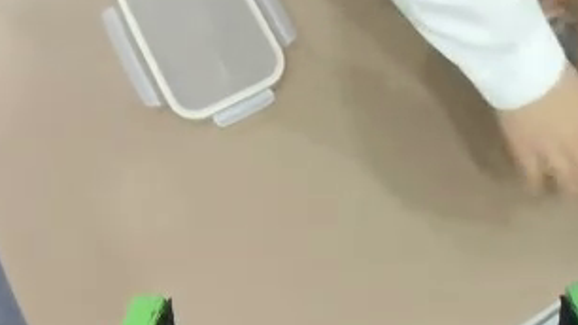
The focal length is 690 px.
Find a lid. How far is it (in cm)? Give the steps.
Position in the image: (206, 42)
Opposite edges: (143, 56), (253, 1)
Size in pixels = √((253 − 143)² + (56 − 1)²) = 123 px
True size ≈ 13.0 cm
Distance from the camera = focal length × true size / size in pixels = 690 × 13.0 / 123 = 72.9 cm
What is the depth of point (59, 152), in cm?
63.9
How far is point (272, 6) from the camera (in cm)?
72.4
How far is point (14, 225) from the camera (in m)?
0.610
